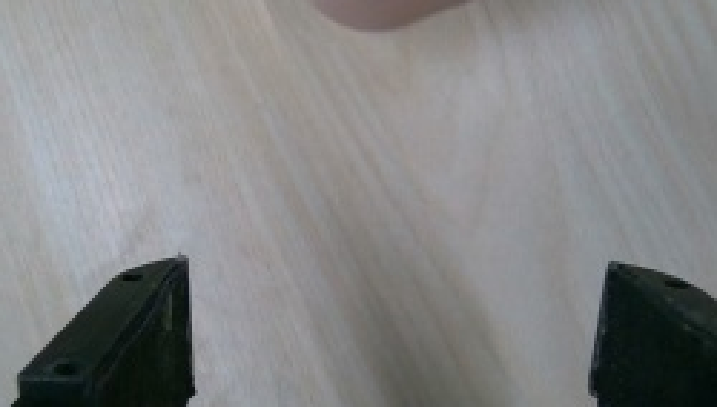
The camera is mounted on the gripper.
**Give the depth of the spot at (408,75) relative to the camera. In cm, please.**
15.6 cm

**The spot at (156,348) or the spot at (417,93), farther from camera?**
The spot at (417,93)

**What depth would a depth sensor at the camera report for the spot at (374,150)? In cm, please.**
15.4 cm

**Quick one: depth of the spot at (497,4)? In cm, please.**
15.8 cm

